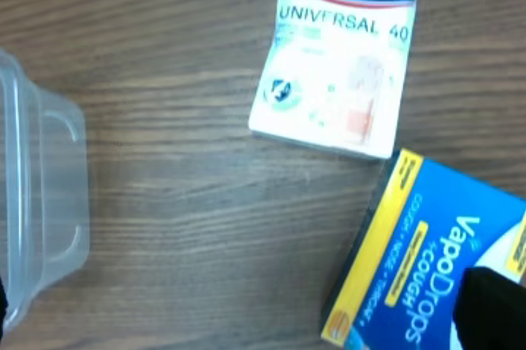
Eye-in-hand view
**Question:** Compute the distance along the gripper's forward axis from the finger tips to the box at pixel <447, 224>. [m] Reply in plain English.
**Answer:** Ignoring sideways offset, the box at pixel <447, 224> is ahead of the fingertips along the gripper's axis by 0.133 m.

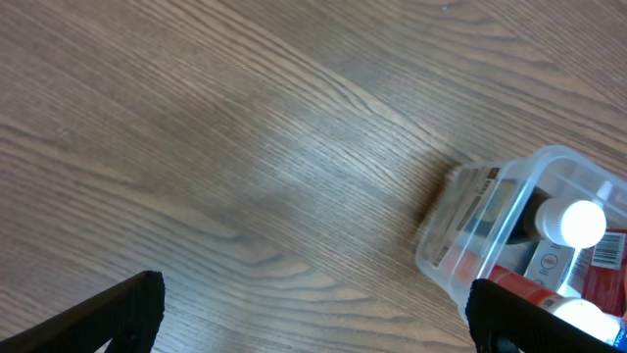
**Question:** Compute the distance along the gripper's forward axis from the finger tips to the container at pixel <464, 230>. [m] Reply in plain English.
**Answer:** Ignoring sideways offset, the container at pixel <464, 230> is ahead of the fingertips along the gripper's axis by 0.120 m.

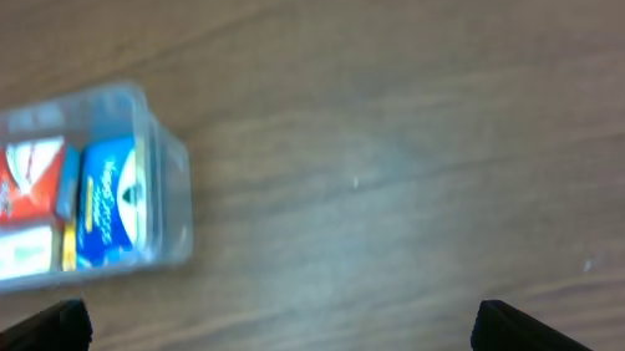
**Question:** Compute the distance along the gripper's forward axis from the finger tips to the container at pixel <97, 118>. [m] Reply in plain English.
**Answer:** Ignoring sideways offset, the container at pixel <97, 118> is ahead of the fingertips along the gripper's axis by 0.238 m.

